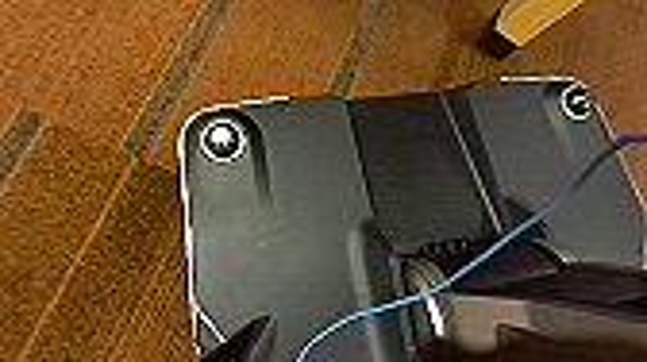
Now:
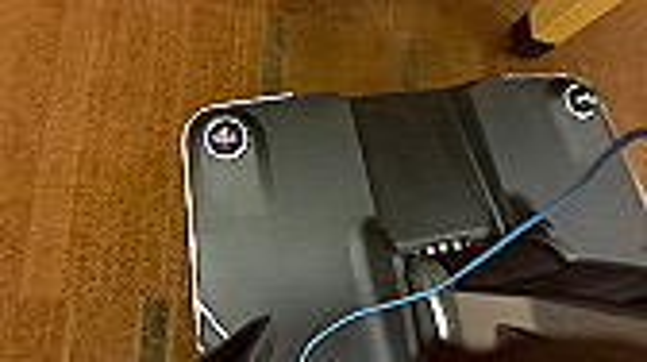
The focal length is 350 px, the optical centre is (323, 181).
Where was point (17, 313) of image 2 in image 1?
[28, 177]
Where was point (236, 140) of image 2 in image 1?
moved
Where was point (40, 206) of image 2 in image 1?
[87, 93]
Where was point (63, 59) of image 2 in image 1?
out of view
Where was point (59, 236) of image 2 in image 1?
[91, 125]
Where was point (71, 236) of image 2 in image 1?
[101, 129]
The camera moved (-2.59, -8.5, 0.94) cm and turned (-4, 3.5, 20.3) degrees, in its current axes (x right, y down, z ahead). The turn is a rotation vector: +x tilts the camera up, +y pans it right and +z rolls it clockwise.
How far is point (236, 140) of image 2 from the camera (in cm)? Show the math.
In image 1: it moved, so can't triangulate
Depth by eye ≈ 44.5 cm
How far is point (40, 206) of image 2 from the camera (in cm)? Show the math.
In image 1: (87, 93)
Lens distortion: small
Without the rotation = (87, 93) rotated by (4, -3.5, -20.3) degrees = (30, 160)
Parallax in y = 160 - 206 = -46 px
Pixels from centre = 160 - 181 = -21 px
Depth = (focal length * move down - pixels from centre * move ahead) / parallax = (350 * (-8.5) - (-21) * 0.94) / (-46) = (-2975 - (-19.74)) / (-46) = -2955.26 / (-46) = 64.2 cm
